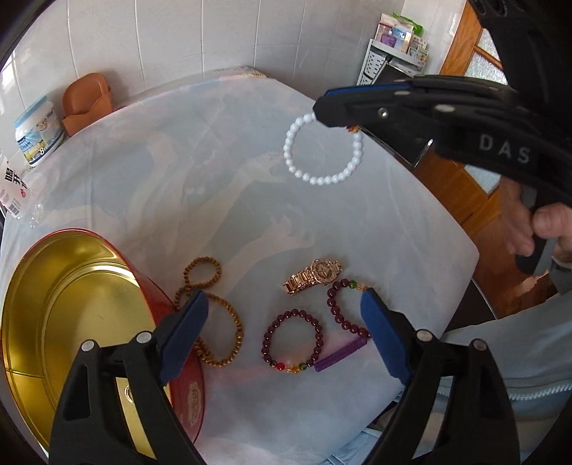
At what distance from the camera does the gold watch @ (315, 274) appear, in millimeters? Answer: The camera is 225 millimeters from the gold watch @ (315, 274).
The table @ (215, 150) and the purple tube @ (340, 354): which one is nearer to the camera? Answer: The nearer one is the purple tube.
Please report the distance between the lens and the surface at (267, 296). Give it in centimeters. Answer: 21.9 centimeters from the camera.
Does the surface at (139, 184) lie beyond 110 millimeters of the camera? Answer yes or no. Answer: yes
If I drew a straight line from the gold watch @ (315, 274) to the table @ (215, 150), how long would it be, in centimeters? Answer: That's roughly 25.2 centimeters.
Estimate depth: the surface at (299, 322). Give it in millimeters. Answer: Roughly 209 millimeters.
